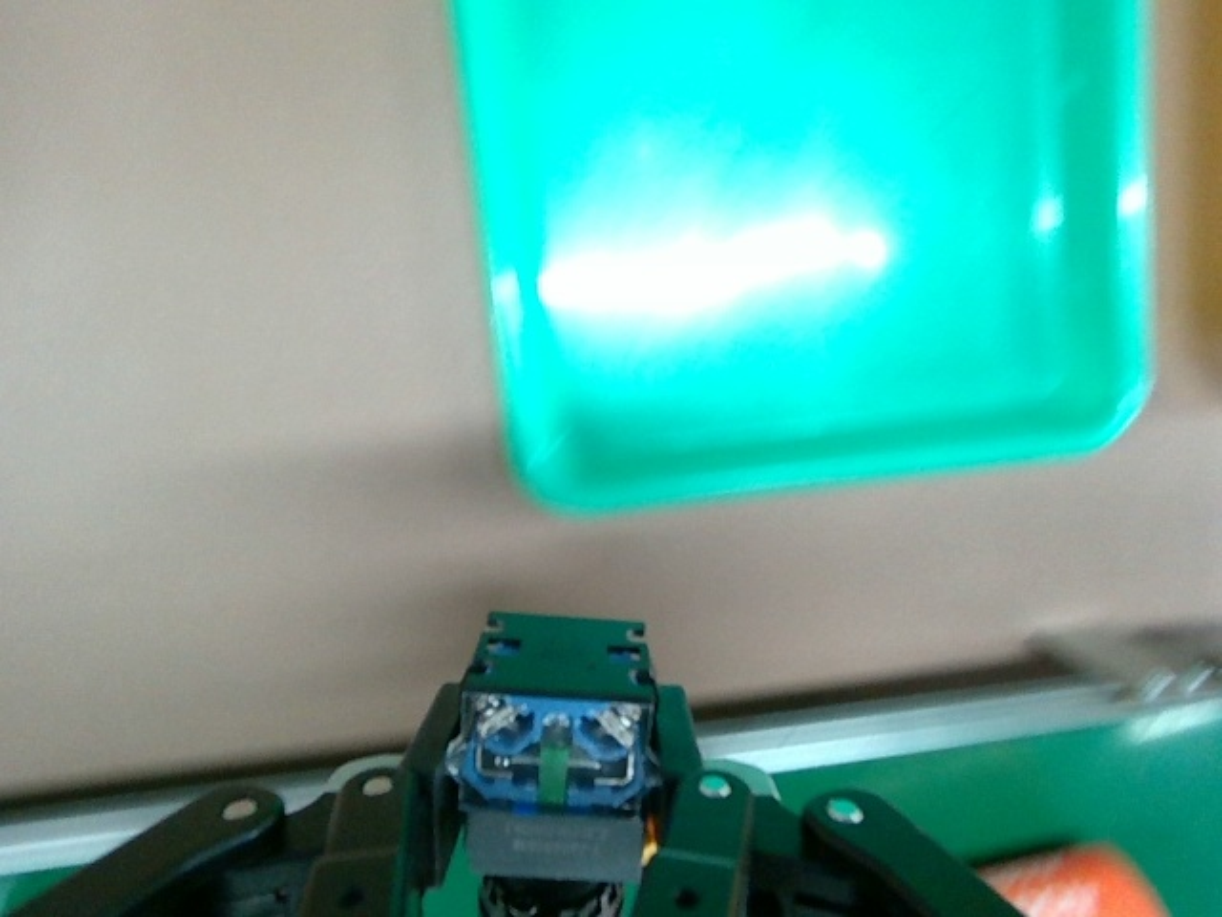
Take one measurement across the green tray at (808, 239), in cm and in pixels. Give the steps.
Actual size ≈ 25.3 cm
Edges: (488, 255), (1147, 248)
Size in the image = √((1147 − 488)² + (255 − 248)²) = 659 px
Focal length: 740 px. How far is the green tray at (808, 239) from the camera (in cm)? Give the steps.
Depth = focal length × actual size ÷ size in the image = 740 × 25.3 ÷ 659 = 28.4 cm
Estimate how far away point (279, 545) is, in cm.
31.6
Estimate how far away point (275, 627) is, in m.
0.321
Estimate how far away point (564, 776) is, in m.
0.119
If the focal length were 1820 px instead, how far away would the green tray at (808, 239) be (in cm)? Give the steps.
Depth = focal length × actual size ÷ size in the image = 1820 × 25.3 ÷ 659 = 69.9 cm
